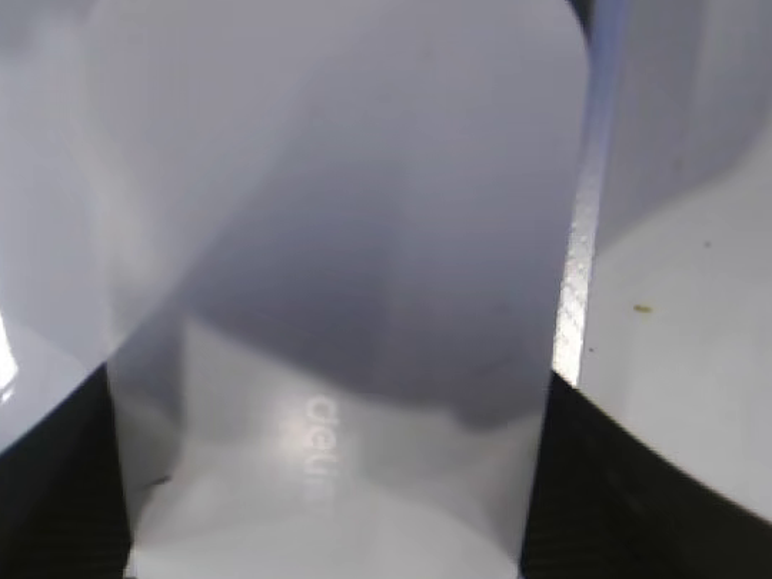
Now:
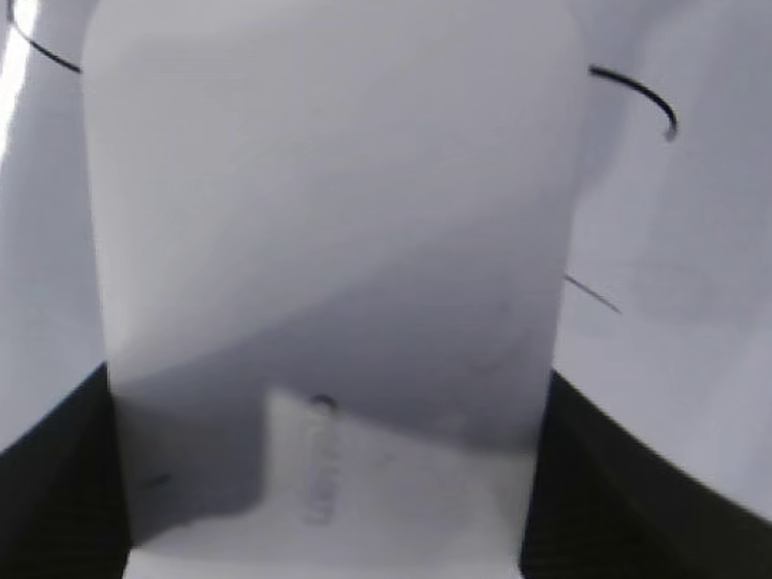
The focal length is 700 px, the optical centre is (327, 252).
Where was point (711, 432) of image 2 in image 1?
out of view
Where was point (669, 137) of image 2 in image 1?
out of view
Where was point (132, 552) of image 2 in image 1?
moved
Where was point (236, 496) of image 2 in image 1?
moved
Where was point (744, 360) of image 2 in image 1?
out of view
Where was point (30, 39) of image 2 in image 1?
out of view
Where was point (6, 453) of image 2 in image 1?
on the gripper
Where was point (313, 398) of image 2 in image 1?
moved
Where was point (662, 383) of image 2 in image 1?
out of view
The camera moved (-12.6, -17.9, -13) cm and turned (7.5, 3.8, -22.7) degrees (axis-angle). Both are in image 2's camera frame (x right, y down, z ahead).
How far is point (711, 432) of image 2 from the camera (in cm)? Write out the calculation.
Same point in image 1: out of view, so can't triangulate
Estimated depth ≈ 21.5 cm
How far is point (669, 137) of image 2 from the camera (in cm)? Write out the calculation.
Same point in image 1: out of view, so can't triangulate
Estimated depth ≈ 19.6 cm
